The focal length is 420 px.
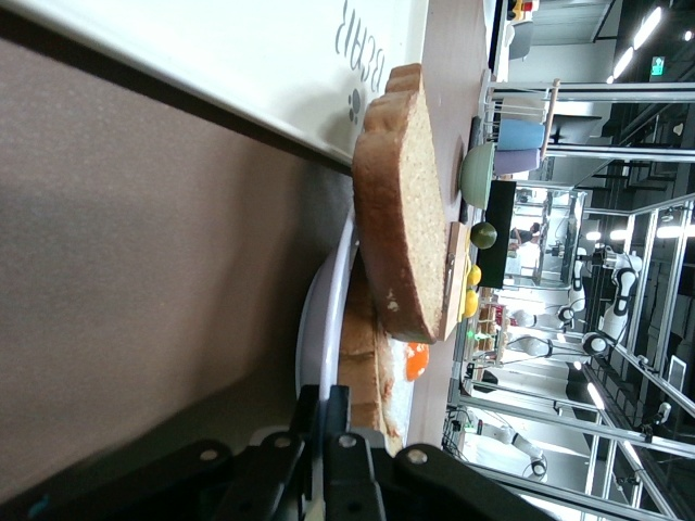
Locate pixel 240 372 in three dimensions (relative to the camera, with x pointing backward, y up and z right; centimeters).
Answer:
(-16.8, -4.3, -4.4)

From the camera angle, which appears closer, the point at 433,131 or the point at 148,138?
the point at 148,138

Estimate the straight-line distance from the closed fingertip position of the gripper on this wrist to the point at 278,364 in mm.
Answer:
43

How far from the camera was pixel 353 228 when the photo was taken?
0.562 feet

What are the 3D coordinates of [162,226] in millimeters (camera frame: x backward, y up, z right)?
(-120, 11, -54)

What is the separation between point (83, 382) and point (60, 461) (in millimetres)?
18

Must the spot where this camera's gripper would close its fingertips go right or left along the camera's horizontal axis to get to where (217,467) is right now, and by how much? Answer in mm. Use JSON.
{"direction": "left", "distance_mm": 24}

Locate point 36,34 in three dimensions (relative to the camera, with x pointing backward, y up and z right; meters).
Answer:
(-0.082, 0.046, -0.062)

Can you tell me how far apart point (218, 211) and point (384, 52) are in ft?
0.66

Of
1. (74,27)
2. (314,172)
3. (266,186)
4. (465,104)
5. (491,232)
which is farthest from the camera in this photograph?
(491,232)

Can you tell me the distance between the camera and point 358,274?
0.18m

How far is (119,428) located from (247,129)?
10.4cm

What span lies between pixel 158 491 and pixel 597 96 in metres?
1.36

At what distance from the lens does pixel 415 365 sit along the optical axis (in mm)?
229

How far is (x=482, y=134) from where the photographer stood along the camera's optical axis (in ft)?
3.46

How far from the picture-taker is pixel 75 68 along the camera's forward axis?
0.09m

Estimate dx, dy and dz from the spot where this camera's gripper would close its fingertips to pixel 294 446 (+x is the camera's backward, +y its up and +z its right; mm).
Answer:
(48, 12, -5)

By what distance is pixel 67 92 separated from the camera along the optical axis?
89 millimetres

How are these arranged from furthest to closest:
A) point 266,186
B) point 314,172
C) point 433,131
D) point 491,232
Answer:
point 491,232 → point 433,131 → point 314,172 → point 266,186

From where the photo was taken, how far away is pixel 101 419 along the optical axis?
10.8 centimetres

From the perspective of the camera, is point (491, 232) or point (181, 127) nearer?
point (181, 127)

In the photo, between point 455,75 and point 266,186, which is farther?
point 455,75

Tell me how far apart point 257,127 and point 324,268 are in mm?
63

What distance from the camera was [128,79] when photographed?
0.338 ft

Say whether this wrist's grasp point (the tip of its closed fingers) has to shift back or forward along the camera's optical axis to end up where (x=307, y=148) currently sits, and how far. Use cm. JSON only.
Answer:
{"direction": "forward", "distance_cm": 3.4}

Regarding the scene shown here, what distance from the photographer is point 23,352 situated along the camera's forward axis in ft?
0.29

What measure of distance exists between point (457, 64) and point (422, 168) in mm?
519
